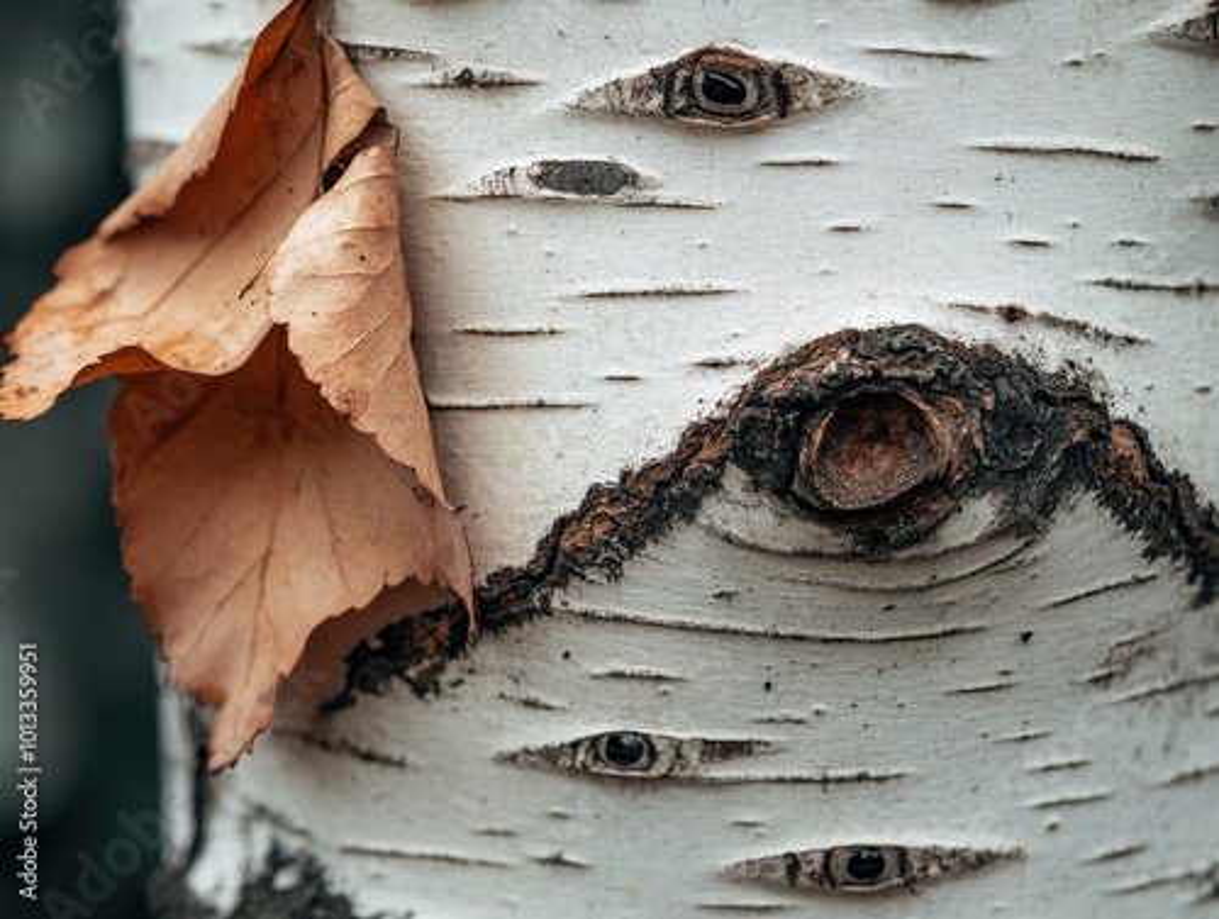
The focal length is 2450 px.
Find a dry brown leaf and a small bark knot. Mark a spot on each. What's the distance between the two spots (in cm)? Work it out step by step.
Dry brown leaf: pixel (264, 527), depth ≈ 35.7 cm
Small bark knot: pixel (883, 449), depth ≈ 32.8 cm
Difference in the image plane ≈ 8.8 cm
Depth difference = 35.7 − 32.8 = 2.9 cm
Total distance = √(difference in the image plane² + depth difference²) = √(8.8² + 2.9²) = 9.3 cm
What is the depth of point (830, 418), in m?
0.325
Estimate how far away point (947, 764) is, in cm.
35.1
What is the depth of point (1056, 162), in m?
0.333
